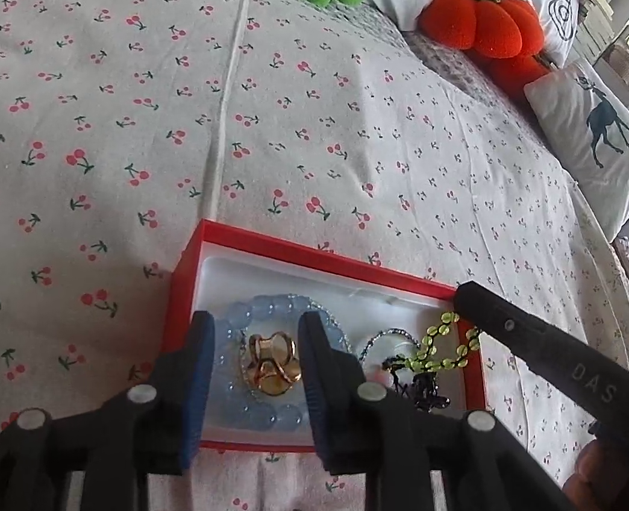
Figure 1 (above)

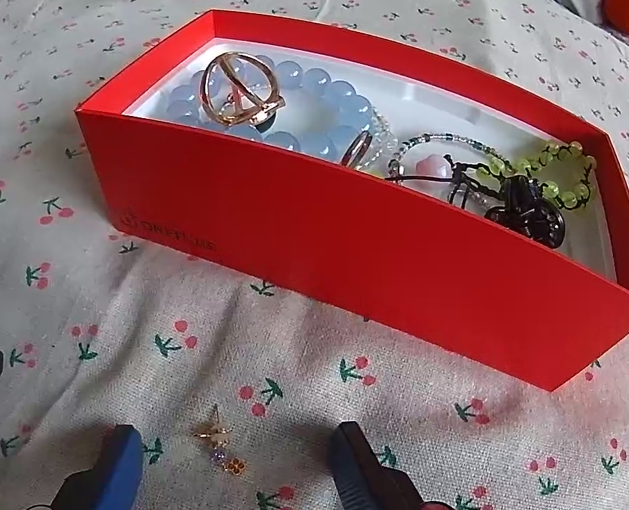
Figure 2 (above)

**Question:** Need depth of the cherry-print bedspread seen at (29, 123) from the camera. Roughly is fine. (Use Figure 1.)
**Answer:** About 0.16 m.

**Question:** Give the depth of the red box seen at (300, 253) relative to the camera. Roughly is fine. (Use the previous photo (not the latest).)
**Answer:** About 0.17 m.

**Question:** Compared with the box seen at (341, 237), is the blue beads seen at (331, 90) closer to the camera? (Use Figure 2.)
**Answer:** No.

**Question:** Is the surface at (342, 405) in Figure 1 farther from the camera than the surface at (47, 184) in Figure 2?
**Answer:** No.

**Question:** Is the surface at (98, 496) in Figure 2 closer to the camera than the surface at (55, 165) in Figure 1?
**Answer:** Yes.

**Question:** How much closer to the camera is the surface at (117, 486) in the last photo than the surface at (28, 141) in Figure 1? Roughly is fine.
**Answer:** 0.08 m.

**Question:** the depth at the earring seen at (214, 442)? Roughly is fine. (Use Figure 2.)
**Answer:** About 0.11 m.

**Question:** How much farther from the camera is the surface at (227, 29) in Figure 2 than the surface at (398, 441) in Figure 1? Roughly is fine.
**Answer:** 0.10 m.

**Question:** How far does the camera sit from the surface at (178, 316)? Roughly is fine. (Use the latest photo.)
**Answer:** About 0.13 m.

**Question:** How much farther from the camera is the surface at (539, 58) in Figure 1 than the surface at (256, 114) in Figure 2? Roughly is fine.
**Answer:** 0.62 m.

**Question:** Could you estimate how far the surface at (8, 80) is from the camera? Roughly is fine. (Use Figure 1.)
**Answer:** About 0.16 m.

